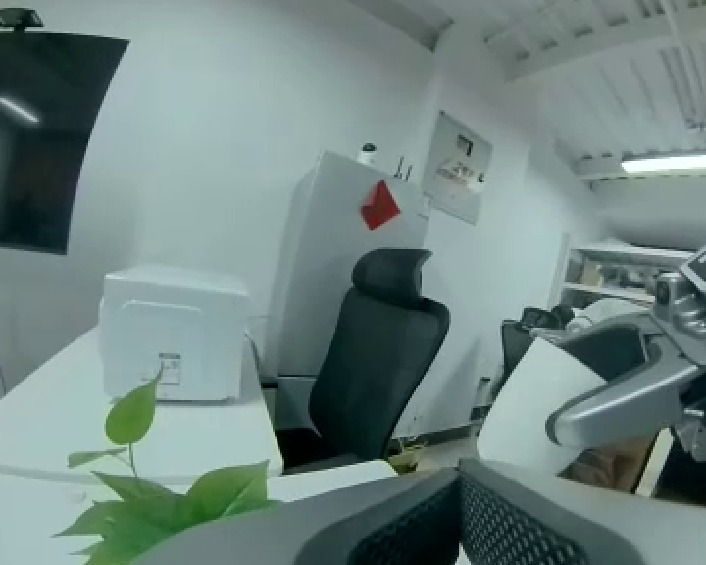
The z-distance from the camera to the cup seen at [528, 407] is 0.5 feet.
Measured from the camera, the spot at pixel [620, 183] is 7.9 feet away.
Going straight from the spot at pixel [540, 297] to the cup seen at [528, 407] covers 9.1 feet.
By my estimate, the spot at pixel [485, 203] is 5.9 feet from the camera.
Seen from the camera, the spot at pixel [540, 297] lies at a depth of 7.8 feet.
The distance of the spot at pixel [232, 285] from the spot at pixel [467, 338] is about 5.2 feet.
Between the spot at pixel [520, 250] and the spot at pixel [467, 338], the nearer to the camera turns out to be the spot at pixel [467, 338].
The real-world distance between the spot at pixel [520, 250] and the spot at pixel [485, 203] is approximately 2.3 feet.
